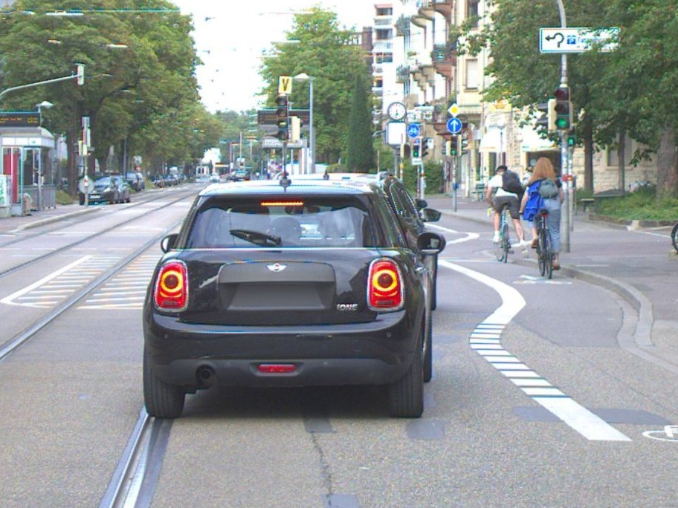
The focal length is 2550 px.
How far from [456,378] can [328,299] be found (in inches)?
147

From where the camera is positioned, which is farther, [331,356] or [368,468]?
[331,356]

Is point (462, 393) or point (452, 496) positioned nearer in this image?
point (452, 496)

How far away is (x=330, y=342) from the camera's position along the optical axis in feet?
48.4

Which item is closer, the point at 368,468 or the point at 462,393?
the point at 368,468

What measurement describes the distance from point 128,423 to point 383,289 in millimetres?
1793

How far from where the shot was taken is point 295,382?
1488cm

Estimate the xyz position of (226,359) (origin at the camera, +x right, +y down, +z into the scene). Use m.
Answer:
(-0.66, 0.61, 14.91)

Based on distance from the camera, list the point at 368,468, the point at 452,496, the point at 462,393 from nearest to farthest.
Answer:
the point at 452,496
the point at 368,468
the point at 462,393

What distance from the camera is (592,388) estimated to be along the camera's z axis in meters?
18.0

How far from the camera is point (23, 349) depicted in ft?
71.8

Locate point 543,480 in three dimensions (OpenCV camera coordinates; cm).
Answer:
(101, 112, 1271)

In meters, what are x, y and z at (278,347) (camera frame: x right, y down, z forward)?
(-0.35, 0.54, 14.76)

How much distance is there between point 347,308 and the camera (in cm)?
1496

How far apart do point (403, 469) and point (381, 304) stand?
1.93 metres

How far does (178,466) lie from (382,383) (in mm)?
2084

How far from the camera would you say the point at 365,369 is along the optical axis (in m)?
14.8

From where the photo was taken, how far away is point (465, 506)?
1160 cm

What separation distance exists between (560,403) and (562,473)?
3824 mm

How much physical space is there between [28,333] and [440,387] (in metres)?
7.30

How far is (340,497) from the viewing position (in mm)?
11893

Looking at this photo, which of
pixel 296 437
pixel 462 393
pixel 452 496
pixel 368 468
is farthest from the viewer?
pixel 462 393

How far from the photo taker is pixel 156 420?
15.6 meters
